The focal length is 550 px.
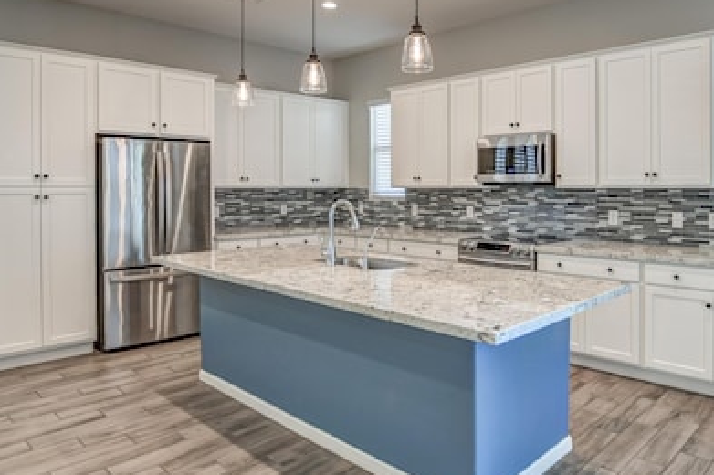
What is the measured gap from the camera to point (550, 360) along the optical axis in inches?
105

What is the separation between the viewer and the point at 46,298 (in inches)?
187

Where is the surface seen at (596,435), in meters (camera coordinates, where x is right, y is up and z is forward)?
(1.33, -1.09, 2.98)

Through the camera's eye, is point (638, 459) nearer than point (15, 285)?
Yes

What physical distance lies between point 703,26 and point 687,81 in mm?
538

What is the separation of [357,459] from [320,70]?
7.04 ft

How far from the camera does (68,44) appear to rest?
5.13m

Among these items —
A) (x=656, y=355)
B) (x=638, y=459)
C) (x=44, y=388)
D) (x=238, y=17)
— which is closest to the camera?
(x=638, y=459)

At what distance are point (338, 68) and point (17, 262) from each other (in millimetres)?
4078

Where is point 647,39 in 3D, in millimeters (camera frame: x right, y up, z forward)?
(2289, 1560, 3922)

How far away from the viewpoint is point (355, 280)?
278 cm

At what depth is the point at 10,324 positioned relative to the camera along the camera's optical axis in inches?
182

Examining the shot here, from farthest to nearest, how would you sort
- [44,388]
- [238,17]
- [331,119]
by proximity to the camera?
1. [331,119]
2. [238,17]
3. [44,388]

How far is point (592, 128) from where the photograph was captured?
158 inches

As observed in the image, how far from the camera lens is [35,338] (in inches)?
186

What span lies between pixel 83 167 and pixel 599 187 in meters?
4.19

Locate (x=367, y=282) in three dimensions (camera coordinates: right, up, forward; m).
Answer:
(0.07, -0.21, 2.72)

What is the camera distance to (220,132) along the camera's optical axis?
230 inches

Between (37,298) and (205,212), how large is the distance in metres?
1.40

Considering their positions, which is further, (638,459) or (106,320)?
(106,320)

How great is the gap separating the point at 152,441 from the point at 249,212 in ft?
11.3

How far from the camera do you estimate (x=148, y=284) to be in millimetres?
5093

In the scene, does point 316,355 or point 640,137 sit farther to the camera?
point 640,137
